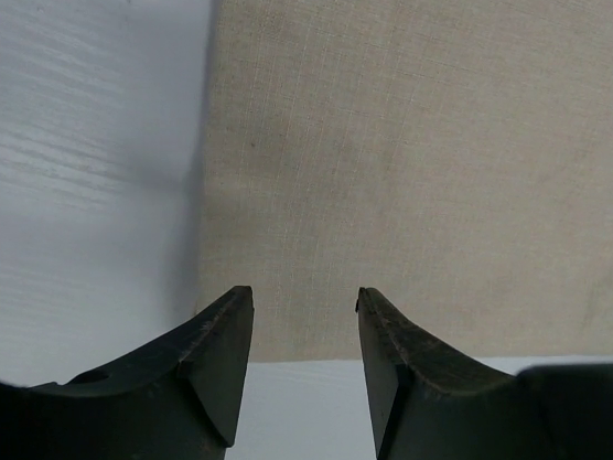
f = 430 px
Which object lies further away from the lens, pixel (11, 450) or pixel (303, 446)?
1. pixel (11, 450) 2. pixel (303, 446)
2
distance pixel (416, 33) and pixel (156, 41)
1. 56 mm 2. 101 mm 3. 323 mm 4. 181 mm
2
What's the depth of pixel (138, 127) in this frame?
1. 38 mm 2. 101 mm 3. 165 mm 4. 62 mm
3
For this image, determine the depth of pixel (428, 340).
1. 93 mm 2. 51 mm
1
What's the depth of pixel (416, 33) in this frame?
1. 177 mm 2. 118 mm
1
